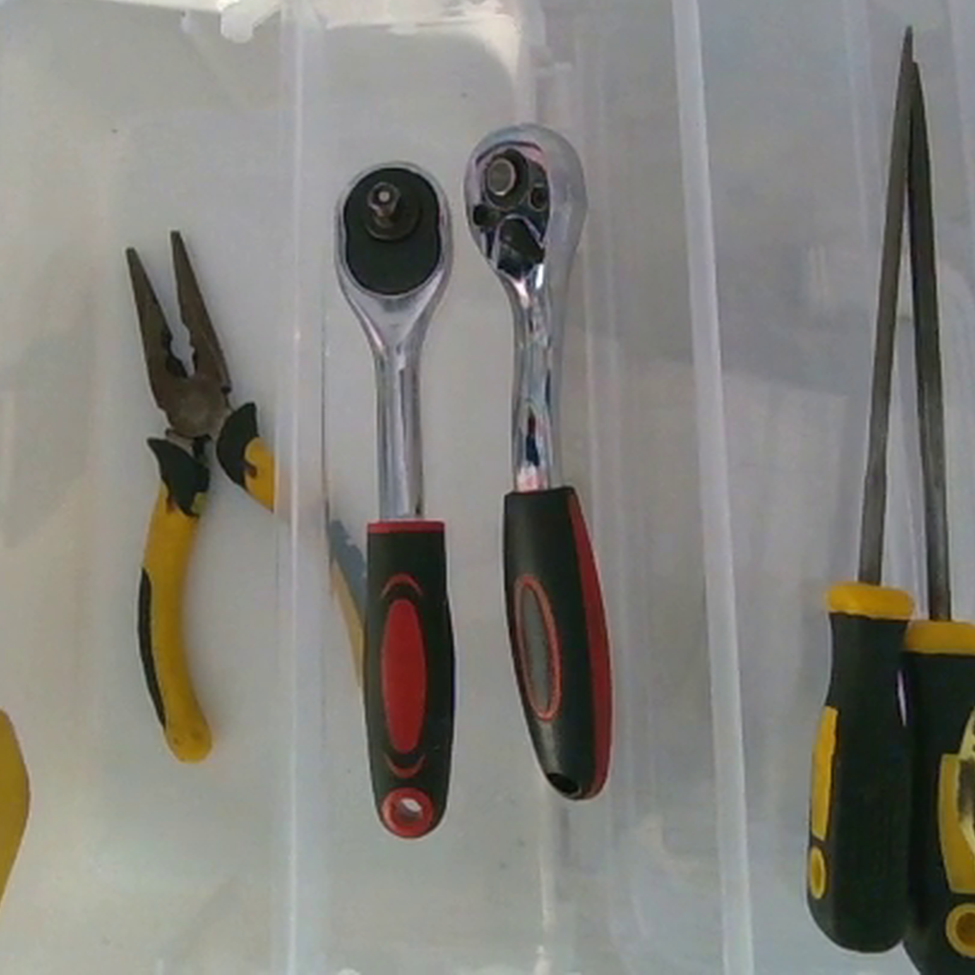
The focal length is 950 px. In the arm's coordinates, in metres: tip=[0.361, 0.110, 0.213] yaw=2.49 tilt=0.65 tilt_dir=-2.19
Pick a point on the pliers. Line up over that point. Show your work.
Pliers: pixel (205, 421)
Going straight down, the gripper lands at: (500, 661)
Offset right in the image ~ -0.092 m
Offset up in the image ~ 0.067 m
Image right, in the arm's axes = (cos(yaw), sin(yaw)) = (cos(2.49), sin(2.49)) = (-0.795, 0.606)
Image up, in the arm's axes = (-sin(yaw), cos(yaw)) = (-0.606, -0.795)
Move = offset right * image right + offset up * image up = -0.092 * (-0.795, 0.606) + 0.067 * (-0.606, -0.795) = (0.033, -0.109) m
Target = tip + move = (0.361, 0.110) + (0.033, -0.109) = (0.394, 0.001) m
Length of the move = sqrt(0.033**2 + (-0.109)**2) = 0.114 m
Lined up already (within 0.02 m)? 0.114 >= 0.02, so no
